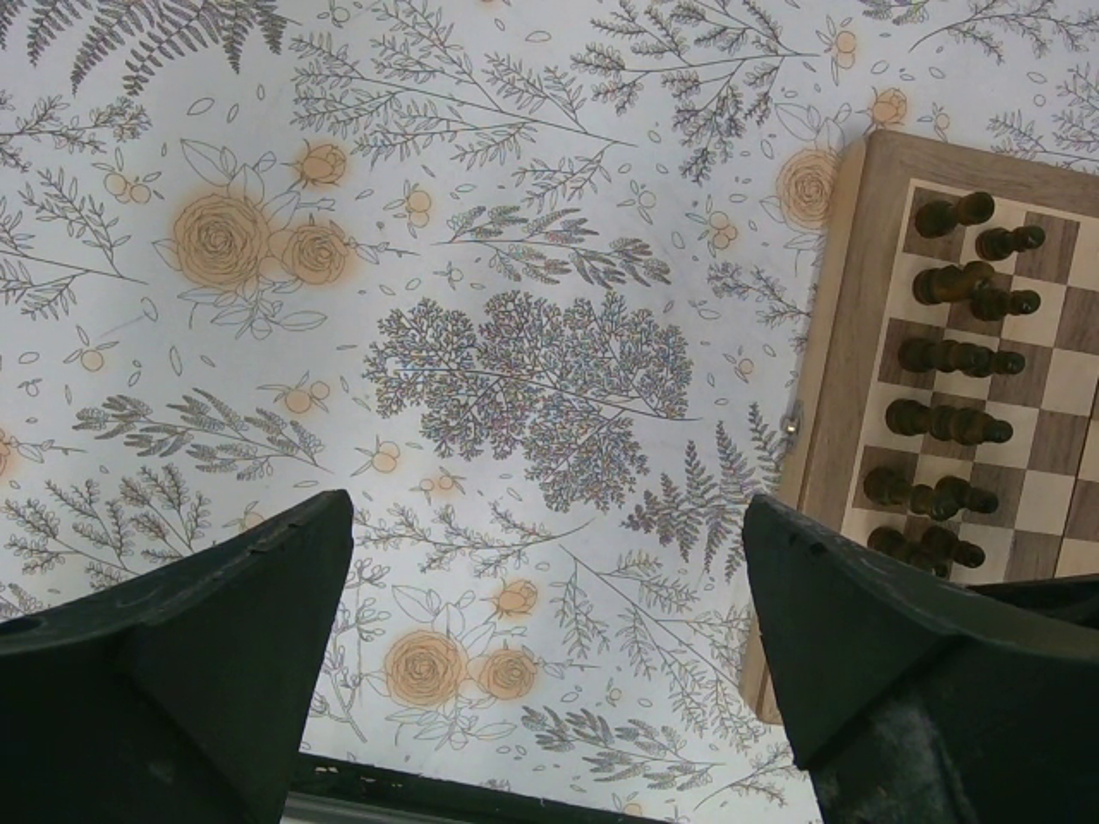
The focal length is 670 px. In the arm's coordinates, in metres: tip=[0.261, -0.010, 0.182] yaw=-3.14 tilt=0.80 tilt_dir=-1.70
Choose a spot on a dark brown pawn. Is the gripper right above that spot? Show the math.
Dark brown pawn: pixel (948, 284)
Going straight down, the gripper lands at: (496, 430)
Error right in the image ~ 0.195 m
Error up in the image ~ 0.070 m
Image right, in the arm's axes = (cos(yaw), sin(yaw)) = (cos(-3.14), sin(-3.14)) = (-1.000, -0.002)
Image up, in the arm's axes = (-sin(yaw), cos(yaw)) = (0.002, -1.000)
Move = error right * image right + error up * image up = 0.195 * (-1.000, -0.002) + 0.070 * (0.002, -1.000) = (-0.195, -0.070) m
Goal = tip + move = (0.261, -0.010) + (-0.195, -0.070) = (0.066, -0.080) m
Distance to move = sqrt((-0.195)**2 + (-0.070)**2) = 0.207 m
Lined up (within 0.02 m)? 0.207 >= 0.02, so no
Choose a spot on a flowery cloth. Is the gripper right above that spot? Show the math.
Flowery cloth: pixel (459, 261)
Going straight down, the gripper lands at: (496, 430)
Error right in the image ~ -0.018 m
Error up in the image ~ 0.078 m
Image right, in the arm's axes = (cos(yaw), sin(yaw)) = (cos(-3.14), sin(-3.14)) = (-1.000, -0.002)
Image up, in the arm's axes = (-sin(yaw), cos(yaw)) = (0.002, -1.000)
Move = error right * image right + error up * image up = -0.018 * (-1.000, -0.002) + 0.078 * (0.002, -1.000) = (0.018, -0.078) m
Goal = tip + move = (0.261, -0.010) + (0.018, -0.078) = (0.279, -0.088) m
Distance to move = sqrt(0.018**2 + (-0.078)**2) = 0.080 m
Lined up (within 0.02 m)? 0.080 >= 0.02, so no
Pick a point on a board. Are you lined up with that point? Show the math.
Board: pixel (1043, 472)
Going straight down, the gripper lands at: (496, 430)
Error right in the image ~ 0.272 m
Error up in the image ~ -0.018 m
Image right, in the arm's axes = (cos(yaw), sin(yaw)) = (cos(-3.14), sin(-3.14)) = (-1.000, -0.002)
Image up, in the arm's axes = (-sin(yaw), cos(yaw)) = (0.002, -1.000)
Move = error right * image right + error up * image up = 0.272 * (-1.000, -0.002) + (-0.018) * (0.002, -1.000) = (-0.272, 0.017) m
Goal = tip + move = (0.261, -0.010) + (-0.272, 0.017) = (-0.011, 0.007) m
Distance to move = sqrt((-0.272)**2 + 0.017**2) = 0.273 m
Lined up (within 0.02 m)? 0.273 >= 0.02, so no
